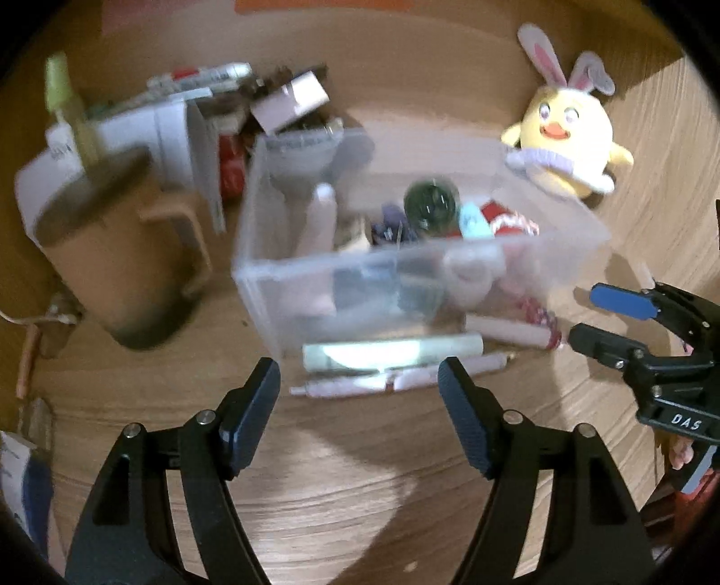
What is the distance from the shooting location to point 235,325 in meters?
0.172

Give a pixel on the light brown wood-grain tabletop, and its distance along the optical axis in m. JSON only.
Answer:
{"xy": [342, 486], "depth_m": 0.114}

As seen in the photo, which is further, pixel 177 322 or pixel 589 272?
pixel 589 272

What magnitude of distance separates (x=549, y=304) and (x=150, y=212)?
0.939 ft

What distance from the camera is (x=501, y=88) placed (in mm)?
296

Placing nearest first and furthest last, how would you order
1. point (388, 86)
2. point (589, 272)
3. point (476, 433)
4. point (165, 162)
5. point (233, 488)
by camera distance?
point (476, 433) < point (233, 488) < point (165, 162) < point (589, 272) < point (388, 86)

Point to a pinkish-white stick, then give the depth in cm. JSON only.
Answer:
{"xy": [509, 331], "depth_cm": 16.4}

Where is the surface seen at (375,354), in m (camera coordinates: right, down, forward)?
(0.009, 0.035, 0.151)

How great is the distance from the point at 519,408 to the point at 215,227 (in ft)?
0.909

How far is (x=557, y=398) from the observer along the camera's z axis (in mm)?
143

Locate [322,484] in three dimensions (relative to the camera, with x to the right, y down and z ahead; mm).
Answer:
(-19, 98, 114)

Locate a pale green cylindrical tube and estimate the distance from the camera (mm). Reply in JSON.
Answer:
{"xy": [392, 352], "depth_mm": 151}

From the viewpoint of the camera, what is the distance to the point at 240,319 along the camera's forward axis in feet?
0.573

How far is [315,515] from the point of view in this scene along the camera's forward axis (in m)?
0.103

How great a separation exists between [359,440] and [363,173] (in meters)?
0.221

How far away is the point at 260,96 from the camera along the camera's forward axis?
0.208 meters

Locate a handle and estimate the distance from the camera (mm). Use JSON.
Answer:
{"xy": [201, 244], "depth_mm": 126}

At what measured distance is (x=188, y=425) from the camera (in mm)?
63

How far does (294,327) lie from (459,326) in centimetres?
11.0

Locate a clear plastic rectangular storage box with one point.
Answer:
(419,270)

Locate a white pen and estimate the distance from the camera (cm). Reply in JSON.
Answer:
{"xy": [347, 386], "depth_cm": 14.1}

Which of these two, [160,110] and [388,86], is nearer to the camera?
[160,110]

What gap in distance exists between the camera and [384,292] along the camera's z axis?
134 millimetres
